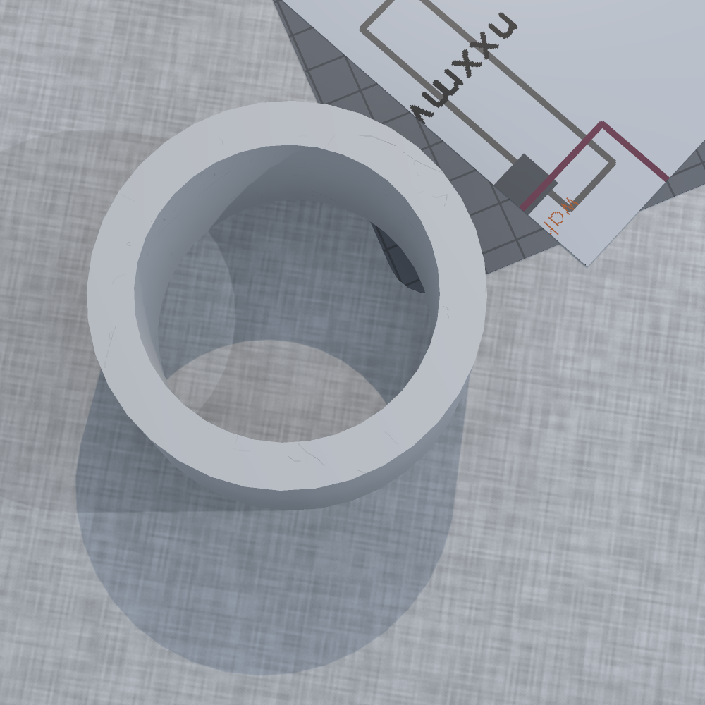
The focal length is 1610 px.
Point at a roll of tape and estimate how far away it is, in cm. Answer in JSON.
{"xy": [241, 179], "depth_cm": 42.7}
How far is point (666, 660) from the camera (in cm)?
42.9
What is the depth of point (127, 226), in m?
0.403
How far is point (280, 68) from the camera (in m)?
0.462
